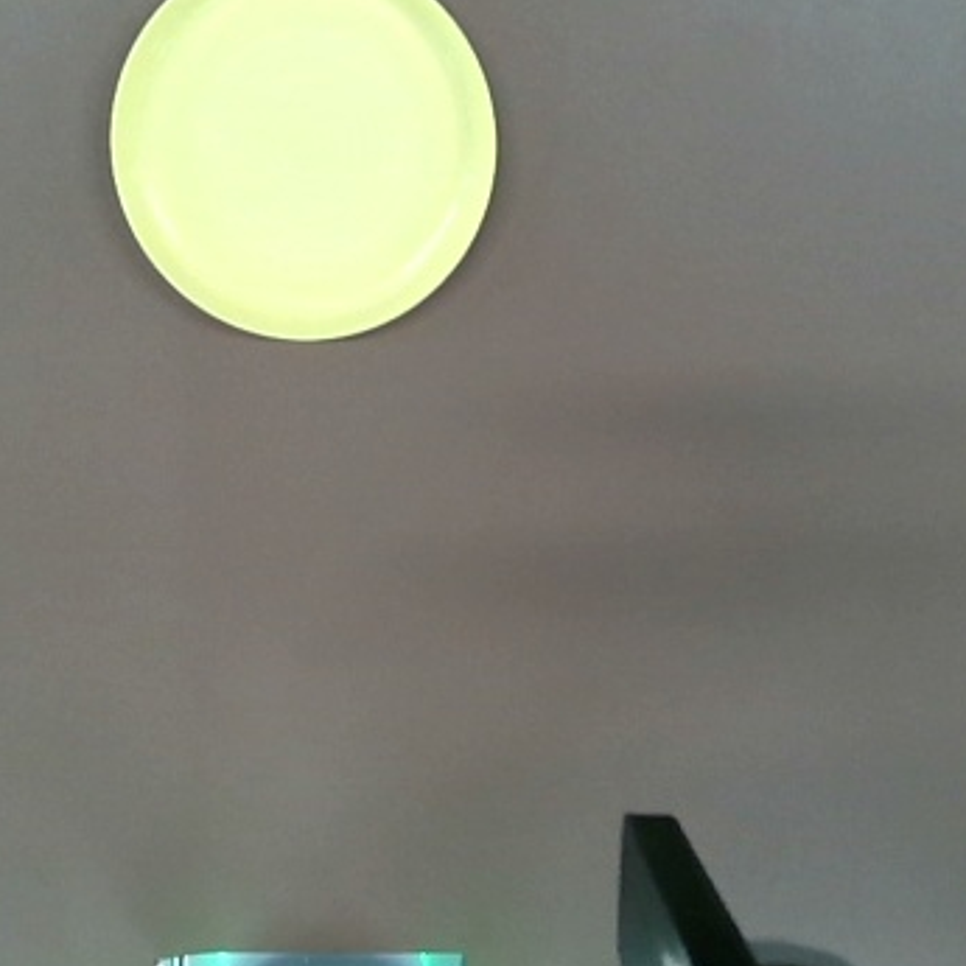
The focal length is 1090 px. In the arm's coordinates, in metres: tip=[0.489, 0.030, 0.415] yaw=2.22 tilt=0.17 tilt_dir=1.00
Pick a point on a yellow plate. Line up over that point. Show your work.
Yellow plate: pixel (301, 119)
Going straight down, the gripper lands at: (309, 346)
Offset right in the picture ~ -0.002 m
Offset up in the picture ~ 0.113 m
Picture right, in the arm's axes = (cos(yaw), sin(yaw)) = (cos(2.22), sin(2.22)) = (-0.605, 0.797)
Picture up, in the arm's axes = (-sin(yaw), cos(yaw)) = (-0.797, -0.605)
Move = offset right * picture right + offset up * picture up = -0.002 * (-0.605, 0.797) + 0.113 * (-0.797, -0.605) = (-0.089, -0.070) m
New position = tip + move = (0.489, 0.030) + (-0.089, -0.070) = (0.400, -0.040) m
Distance to move = sqrt((-0.089)**2 + (-0.070)**2) = 0.113 m
Already lined up (within 0.02 m)? 0.113 >= 0.02, so no
